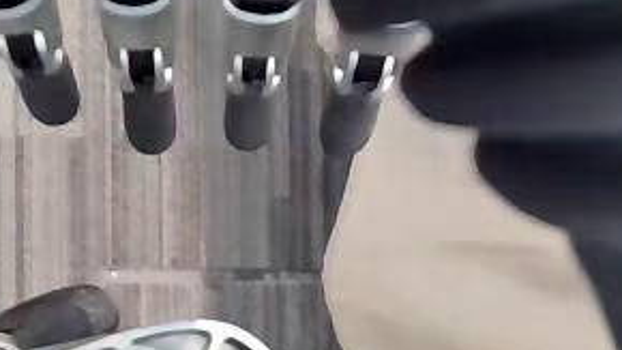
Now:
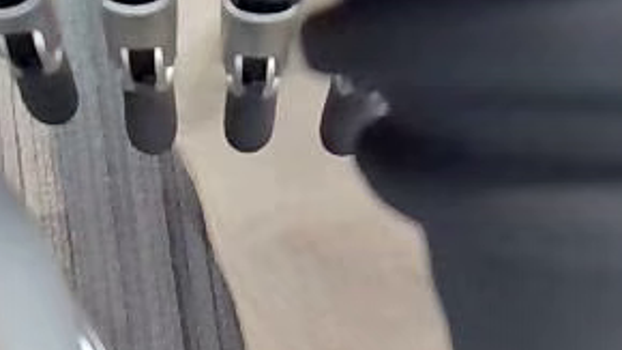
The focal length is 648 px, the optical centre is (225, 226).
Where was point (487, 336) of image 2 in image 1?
on the gripper
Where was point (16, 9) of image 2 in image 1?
on the gripper
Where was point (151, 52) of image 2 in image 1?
on the gripper
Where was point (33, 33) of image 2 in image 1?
on the gripper
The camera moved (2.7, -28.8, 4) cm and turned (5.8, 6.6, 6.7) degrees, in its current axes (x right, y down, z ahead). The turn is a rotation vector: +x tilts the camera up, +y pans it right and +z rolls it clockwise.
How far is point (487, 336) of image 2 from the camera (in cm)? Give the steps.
Same point in image 1: it moves with the camera, so can't triangulate
Depth ≈ 7.1 cm
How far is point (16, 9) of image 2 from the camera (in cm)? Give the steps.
Same point in image 1: it moves with the camera, so can't triangulate
Depth ≈ 11.7 cm
